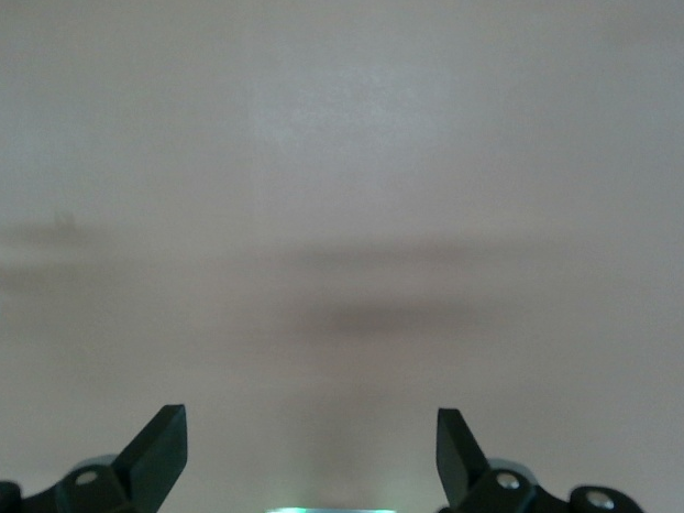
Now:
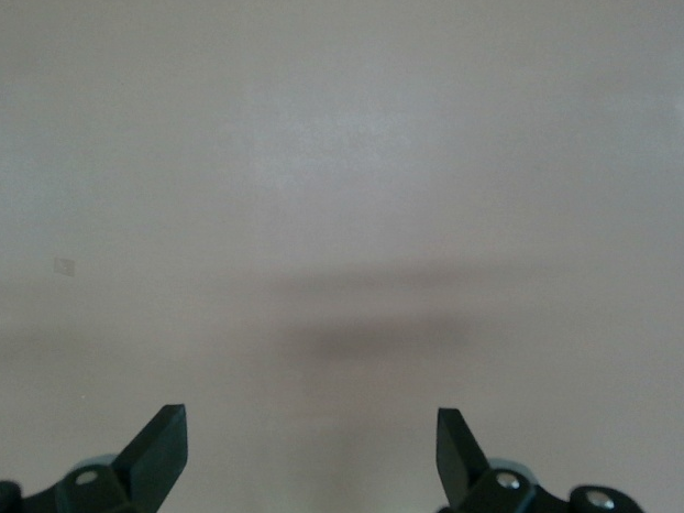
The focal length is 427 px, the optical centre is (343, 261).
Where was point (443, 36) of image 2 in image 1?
out of view
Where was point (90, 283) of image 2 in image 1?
[90, 238]
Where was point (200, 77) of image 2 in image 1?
[197, 23]
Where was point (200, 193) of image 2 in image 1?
[198, 146]
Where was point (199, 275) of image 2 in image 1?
[197, 232]
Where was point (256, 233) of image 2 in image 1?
[255, 190]
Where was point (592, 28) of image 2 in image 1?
out of view
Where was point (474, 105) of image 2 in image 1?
[486, 55]
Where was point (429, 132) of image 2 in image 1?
[436, 84]
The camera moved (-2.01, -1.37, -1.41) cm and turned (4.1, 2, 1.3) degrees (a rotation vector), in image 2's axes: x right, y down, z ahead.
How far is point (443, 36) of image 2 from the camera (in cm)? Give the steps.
Match in image 1: out of view, so can't triangulate
Estimated depth ≈ 52.7 cm
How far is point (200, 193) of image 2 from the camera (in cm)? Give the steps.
Match in image 1: (198, 146)
Lens distortion: small
Without the rotation = (198, 146) rotated by (-4.1, -2, -1.3) degrees = (181, 180)
Disparity in x = 181 - 200 = -19 px
Pixels from centre = 181 - 343 = -162 px
Depth = (focal length · move right - pixels from centre · move ahead) / disparity = (427 · (-2.01) - (-162) · (-1.41)) / (-19) = (-858.27 - 228.42) / (-19) = -1086.69 / (-19) = 57.2 cm
